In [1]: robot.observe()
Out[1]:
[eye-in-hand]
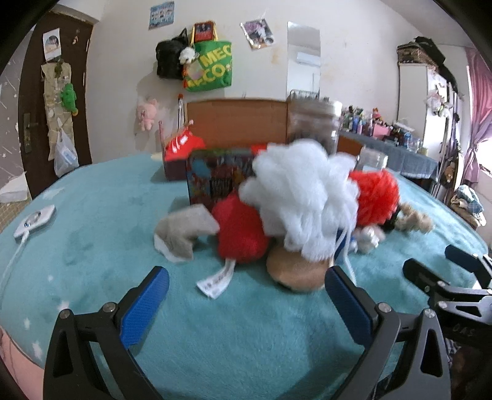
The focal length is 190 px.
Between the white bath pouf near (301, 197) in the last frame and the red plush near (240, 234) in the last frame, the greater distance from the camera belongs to the red plush.
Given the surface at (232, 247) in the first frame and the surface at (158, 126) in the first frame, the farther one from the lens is the surface at (158, 126) in the first frame.
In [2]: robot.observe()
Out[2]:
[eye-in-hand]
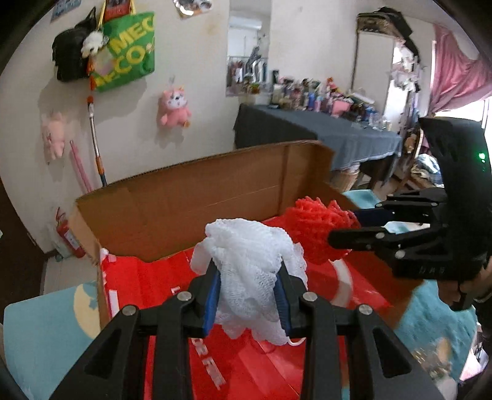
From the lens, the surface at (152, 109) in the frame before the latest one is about 1120 mm away.
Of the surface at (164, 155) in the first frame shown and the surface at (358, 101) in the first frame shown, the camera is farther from the surface at (358, 101) in the first frame shown.
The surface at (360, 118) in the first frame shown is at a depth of 1222 mm.
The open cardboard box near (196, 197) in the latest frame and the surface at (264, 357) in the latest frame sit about 207 mm from each other.
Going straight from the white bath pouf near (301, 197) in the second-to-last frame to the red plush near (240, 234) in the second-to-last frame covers 53 mm.
